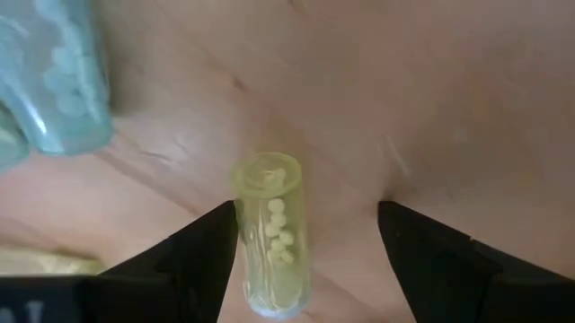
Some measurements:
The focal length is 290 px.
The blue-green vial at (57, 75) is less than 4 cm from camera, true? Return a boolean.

false

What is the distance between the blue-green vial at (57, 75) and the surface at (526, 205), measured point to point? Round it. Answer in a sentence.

The distance from the blue-green vial at (57, 75) to the surface at (526, 205) is 15 cm.

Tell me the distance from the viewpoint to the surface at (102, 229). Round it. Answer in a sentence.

In this image, the depth of the surface at (102, 229) is roughly 14 cm.

